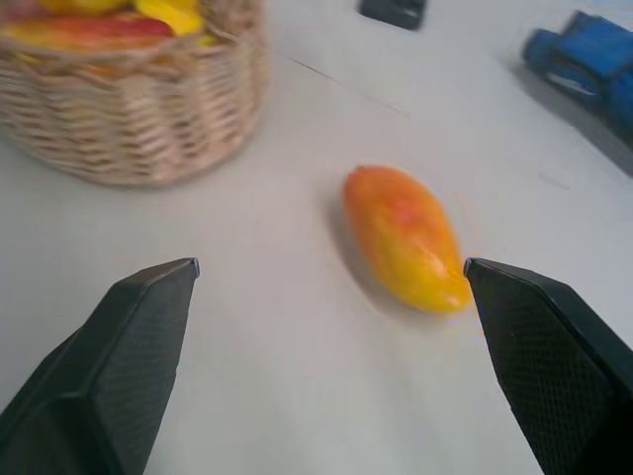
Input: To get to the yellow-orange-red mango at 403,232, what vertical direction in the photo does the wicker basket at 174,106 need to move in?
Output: down
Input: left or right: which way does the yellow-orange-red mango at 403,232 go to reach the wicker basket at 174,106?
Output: left
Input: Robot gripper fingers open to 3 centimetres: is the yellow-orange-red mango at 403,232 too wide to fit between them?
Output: yes
